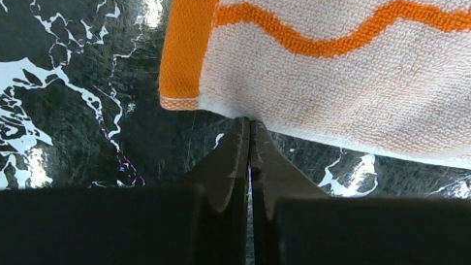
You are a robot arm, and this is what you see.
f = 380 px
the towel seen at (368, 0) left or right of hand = right
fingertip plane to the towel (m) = 0.013
